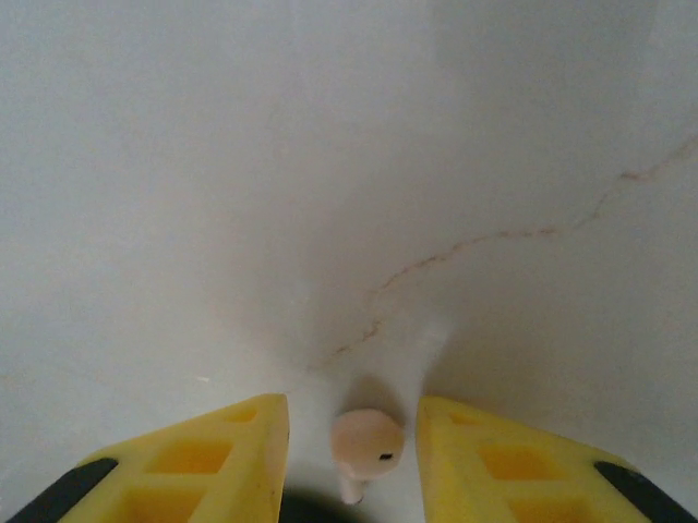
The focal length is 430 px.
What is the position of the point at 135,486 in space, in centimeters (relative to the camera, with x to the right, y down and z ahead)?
(-2.9, 3.0, 5.7)

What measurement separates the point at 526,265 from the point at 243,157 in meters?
0.054

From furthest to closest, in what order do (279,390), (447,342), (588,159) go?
(279,390) > (447,342) > (588,159)

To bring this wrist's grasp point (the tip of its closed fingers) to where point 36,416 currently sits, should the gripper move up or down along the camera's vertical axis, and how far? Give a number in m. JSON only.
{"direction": "down", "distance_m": 0.023}

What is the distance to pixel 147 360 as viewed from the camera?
0.386ft

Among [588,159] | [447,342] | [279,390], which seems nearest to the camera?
[588,159]

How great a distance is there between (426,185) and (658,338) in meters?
0.046

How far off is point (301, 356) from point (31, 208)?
0.078 meters

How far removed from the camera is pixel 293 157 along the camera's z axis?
0.077 metres

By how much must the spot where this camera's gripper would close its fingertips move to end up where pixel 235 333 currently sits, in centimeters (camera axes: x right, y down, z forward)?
(-2.8, -1.6, 0.8)

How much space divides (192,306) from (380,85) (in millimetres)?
67

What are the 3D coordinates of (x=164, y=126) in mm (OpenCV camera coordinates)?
(-36, -26, 83)

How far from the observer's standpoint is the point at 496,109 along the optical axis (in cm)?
6.3

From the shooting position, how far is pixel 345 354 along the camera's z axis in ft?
0.306

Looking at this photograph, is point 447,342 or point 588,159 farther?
point 447,342

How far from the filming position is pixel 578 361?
3.00 inches

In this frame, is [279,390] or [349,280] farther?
[279,390]

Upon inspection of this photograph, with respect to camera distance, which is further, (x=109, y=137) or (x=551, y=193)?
(x=109, y=137)

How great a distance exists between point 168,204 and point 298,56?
0.141 ft

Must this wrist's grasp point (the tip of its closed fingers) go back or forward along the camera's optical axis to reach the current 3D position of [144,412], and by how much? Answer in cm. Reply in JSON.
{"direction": "forward", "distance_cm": 3.6}

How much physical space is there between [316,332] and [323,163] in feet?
0.122

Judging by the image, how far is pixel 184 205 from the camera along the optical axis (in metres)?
0.090

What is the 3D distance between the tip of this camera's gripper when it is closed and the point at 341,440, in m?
0.007

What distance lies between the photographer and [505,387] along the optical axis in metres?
0.084

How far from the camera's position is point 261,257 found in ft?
0.293

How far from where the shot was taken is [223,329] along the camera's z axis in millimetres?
102

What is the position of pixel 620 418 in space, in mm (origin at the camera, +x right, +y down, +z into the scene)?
(51, 29, 78)
